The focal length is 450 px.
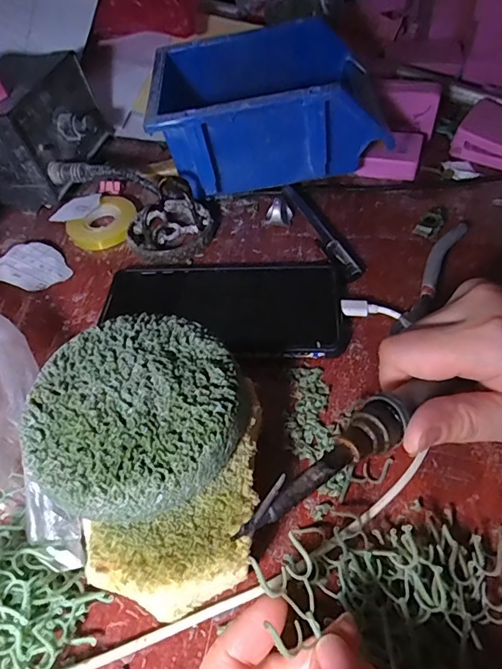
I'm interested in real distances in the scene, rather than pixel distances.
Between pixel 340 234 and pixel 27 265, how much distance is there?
0.799ft

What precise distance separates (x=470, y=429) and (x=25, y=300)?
31.0cm

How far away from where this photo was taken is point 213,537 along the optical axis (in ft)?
0.632

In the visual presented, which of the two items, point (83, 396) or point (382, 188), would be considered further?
point (382, 188)

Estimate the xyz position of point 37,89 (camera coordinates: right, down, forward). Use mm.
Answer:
(-169, -195, 361)

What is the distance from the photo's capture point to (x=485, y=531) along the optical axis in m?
0.221

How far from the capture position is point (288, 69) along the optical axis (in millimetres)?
400

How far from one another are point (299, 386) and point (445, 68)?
39.4 centimetres

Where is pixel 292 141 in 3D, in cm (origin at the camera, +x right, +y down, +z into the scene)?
(3.1, -14.5, 34.0)

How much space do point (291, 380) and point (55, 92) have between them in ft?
1.035

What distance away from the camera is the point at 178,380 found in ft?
0.696

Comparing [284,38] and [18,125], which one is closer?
[18,125]

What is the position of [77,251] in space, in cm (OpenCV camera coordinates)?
(-14.2, -6.8, 37.2)

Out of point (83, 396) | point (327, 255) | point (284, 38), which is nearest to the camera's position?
point (83, 396)

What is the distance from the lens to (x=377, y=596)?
0.639ft

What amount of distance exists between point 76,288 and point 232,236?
12.8cm

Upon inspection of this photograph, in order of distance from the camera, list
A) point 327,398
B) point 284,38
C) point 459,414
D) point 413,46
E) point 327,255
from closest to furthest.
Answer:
point 459,414
point 327,398
point 327,255
point 284,38
point 413,46

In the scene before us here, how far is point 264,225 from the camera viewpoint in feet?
1.199

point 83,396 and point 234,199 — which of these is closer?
point 83,396

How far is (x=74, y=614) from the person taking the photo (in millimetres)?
207

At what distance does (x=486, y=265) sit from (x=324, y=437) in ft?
0.598

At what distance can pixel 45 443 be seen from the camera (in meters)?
0.201

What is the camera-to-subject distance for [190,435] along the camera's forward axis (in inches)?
7.66
